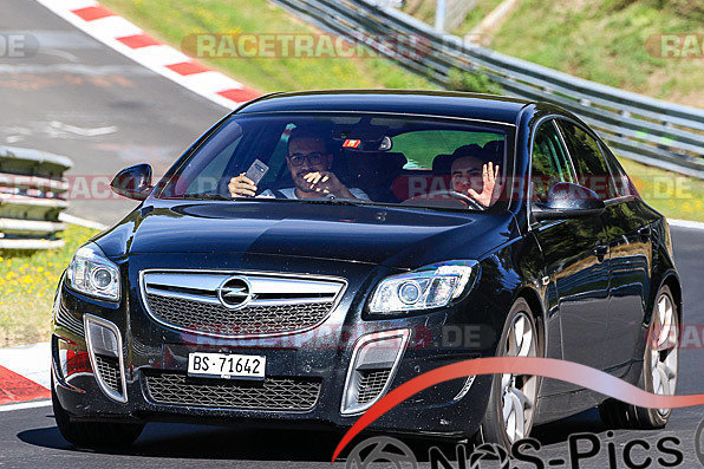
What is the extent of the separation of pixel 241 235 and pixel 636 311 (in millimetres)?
3623

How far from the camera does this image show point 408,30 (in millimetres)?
55742

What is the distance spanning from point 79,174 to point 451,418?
87.9 ft

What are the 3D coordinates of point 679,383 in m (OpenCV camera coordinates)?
(2.04, 0.92, 20.49)

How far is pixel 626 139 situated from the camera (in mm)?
50147

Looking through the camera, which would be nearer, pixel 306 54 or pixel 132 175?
pixel 132 175

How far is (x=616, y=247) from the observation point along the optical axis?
16.6 m

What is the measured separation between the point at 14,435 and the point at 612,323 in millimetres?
3049

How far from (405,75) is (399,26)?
2.73 feet

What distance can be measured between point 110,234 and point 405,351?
205cm

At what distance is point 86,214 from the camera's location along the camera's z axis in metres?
37.2

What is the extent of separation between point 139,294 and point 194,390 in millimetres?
492

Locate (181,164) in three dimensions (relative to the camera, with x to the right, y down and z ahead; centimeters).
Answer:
(-86, -35, 1654)

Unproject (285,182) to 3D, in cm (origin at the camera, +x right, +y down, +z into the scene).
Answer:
(-32, -25, 1585)

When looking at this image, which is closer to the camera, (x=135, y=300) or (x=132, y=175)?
(x=135, y=300)

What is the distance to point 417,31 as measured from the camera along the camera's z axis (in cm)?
5534

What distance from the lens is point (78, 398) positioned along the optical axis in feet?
46.3

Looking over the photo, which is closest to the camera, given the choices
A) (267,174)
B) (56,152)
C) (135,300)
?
(135,300)

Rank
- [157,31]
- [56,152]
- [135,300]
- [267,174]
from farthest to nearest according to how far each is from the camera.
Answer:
[157,31]
[56,152]
[267,174]
[135,300]

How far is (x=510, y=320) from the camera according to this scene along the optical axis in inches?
546

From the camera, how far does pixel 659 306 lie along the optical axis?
58.6 ft

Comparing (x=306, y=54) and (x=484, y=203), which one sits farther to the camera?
(x=306, y=54)

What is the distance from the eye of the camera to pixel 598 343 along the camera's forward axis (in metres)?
16.0
